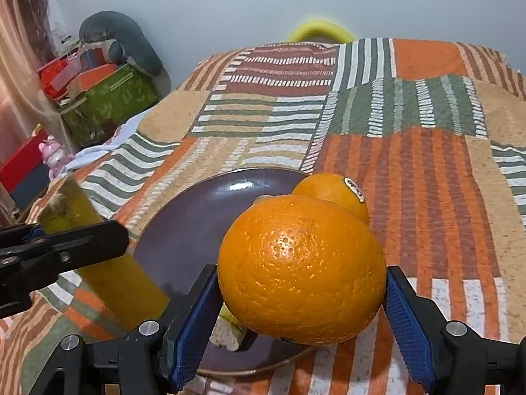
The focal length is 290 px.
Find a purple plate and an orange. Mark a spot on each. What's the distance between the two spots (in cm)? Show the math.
Purple plate: pixel (182, 239), depth ≈ 24.1 cm
Orange: pixel (302, 270), depth ≈ 8.9 cm
Offset in the image plane ≈ 10.6 cm
Depth offset = 24.1 − 8.9 = 15.2 cm
Distance = √(offset in the image plane² + depth offset²) = √(10.6² + 15.2²) = 18.5 cm
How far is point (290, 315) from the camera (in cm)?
8.9
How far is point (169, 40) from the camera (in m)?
1.246
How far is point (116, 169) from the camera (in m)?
0.346
